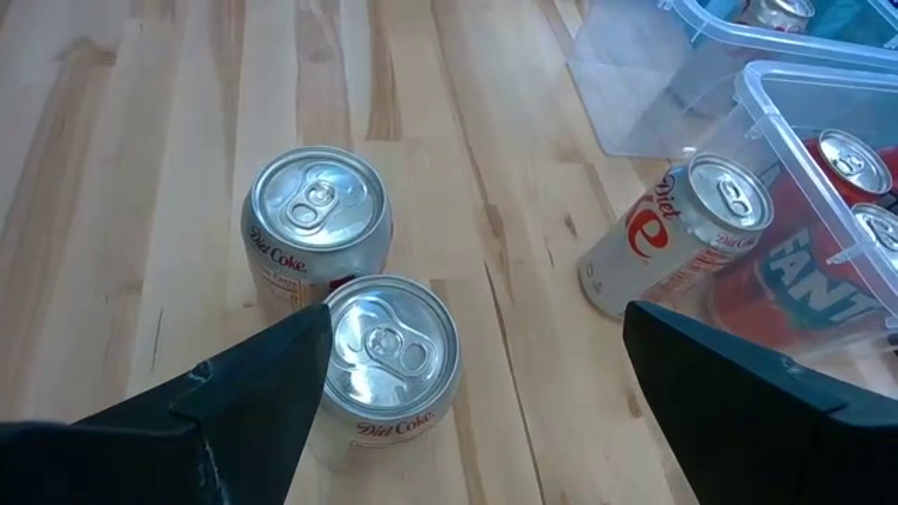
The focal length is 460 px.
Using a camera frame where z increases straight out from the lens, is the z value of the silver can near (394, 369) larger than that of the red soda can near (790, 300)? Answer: no
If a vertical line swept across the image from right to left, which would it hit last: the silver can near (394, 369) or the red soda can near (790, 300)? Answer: the silver can
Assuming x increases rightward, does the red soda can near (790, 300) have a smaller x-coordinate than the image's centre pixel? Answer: no
